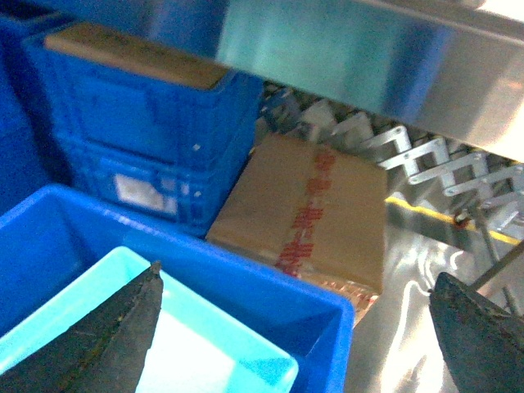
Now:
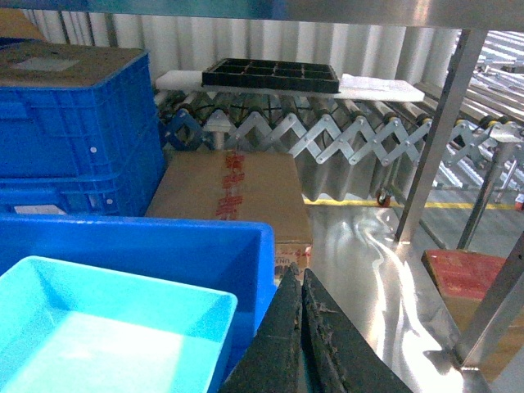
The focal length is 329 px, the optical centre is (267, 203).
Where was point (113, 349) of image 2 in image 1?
[173, 352]
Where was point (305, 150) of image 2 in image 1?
[402, 166]
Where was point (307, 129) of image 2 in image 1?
[412, 146]
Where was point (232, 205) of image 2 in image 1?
[311, 220]
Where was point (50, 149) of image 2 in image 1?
[157, 136]
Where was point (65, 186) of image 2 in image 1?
[162, 171]
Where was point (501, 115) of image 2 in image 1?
out of view
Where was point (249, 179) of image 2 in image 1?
[334, 189]
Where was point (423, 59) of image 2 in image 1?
out of view
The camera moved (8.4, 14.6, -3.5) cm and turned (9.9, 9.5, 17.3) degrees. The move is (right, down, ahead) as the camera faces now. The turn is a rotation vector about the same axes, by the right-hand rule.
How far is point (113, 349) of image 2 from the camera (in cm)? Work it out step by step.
Match in image 1: (173, 352)
Lens distortion: small
Without the rotation = (173, 352) rotated by (-9.9, -9.5, -17.3) degrees = (165, 473)
Shift in y = 473 - 349 = 124 px
Pixels from centre = 473 - 203 = 270 px
Depth = (focal length × move down - pixels from centre × move ahead) / shift = (329 × 14.6 - 270 × (-3.5)) / 124 = (4803.4 - (-945)) / 124 = 5748.4 / 124 = 46.4 cm
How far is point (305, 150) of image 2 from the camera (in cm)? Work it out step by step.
Match in image 1: (402, 166)
Lens distortion: small
Without the rotation = (402, 166) rotated by (-9.9, -9.5, -17.3) degrees = (334, 194)
Shift in y = 194 - 150 = 44 px
Pixels from centre = 194 - 203 = -9 px
Depth = (focal length × move down - pixels from centre × move ahead) / shift = (329 × 14.6 - (-9) × (-3.5)) / 44 = (4803.4 - 31.5) / 44 = 4771.9 / 44 = 108.5 cm
